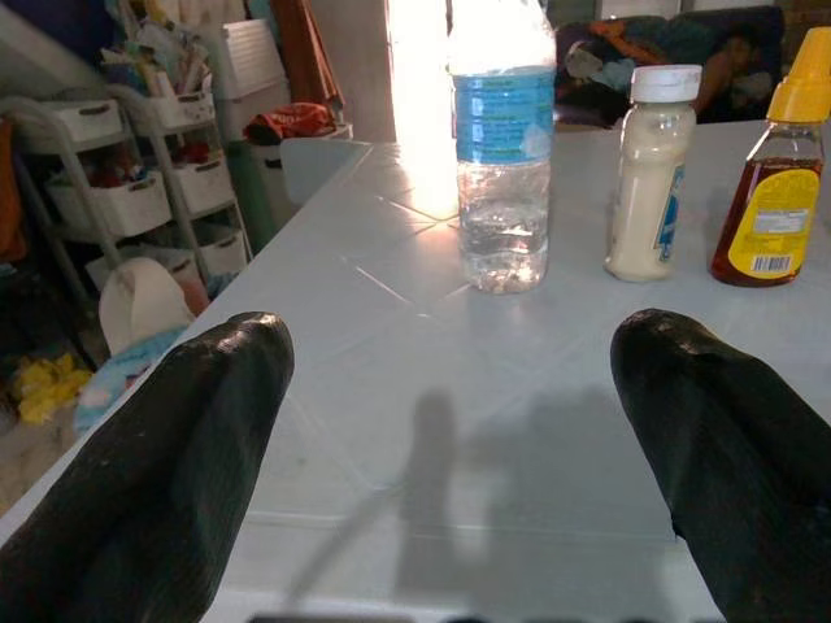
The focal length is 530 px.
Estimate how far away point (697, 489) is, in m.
0.074
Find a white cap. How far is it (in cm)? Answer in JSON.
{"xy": [662, 83], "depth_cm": 31.3}
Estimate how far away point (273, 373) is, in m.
0.093
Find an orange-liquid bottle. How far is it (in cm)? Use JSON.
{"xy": [760, 252], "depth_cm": 34.3}
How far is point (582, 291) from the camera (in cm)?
37.2
